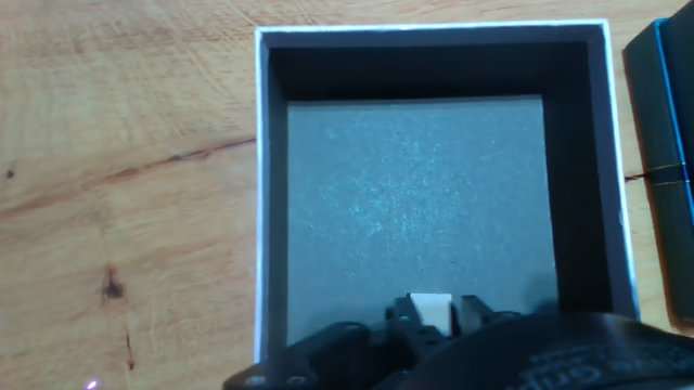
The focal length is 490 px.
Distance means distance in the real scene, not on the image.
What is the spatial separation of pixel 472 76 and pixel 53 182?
0.767 feet

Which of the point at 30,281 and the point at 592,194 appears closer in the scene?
the point at 592,194

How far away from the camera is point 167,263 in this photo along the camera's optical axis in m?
0.267

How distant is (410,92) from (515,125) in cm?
6.0

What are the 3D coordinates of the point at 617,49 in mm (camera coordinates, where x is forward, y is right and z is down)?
(282, 151, -85)

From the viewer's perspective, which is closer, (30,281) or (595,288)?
(595,288)

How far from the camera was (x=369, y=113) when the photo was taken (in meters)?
0.271

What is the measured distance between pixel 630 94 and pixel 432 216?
13.4 centimetres

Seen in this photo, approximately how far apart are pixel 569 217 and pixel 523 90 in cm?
7.4

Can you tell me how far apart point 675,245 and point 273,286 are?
20.6 cm

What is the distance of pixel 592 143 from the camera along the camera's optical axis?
21.4 cm

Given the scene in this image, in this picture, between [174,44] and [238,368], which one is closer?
[238,368]

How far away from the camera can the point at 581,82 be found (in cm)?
22.3

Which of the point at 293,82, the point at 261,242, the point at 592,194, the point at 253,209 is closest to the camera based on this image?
the point at 261,242

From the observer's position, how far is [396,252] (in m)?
0.260

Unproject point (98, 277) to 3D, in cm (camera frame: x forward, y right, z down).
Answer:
(26.6, -13.8, 4.4)

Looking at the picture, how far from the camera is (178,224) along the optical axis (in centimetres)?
27.0

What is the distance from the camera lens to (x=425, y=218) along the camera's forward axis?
263mm

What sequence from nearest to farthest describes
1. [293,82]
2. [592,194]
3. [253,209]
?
[592,194] < [293,82] < [253,209]

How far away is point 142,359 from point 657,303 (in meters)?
0.276

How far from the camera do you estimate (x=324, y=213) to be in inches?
10.35

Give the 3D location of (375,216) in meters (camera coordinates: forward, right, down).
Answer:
(0.263, 0.012, 0.010)

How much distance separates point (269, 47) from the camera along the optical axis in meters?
0.213
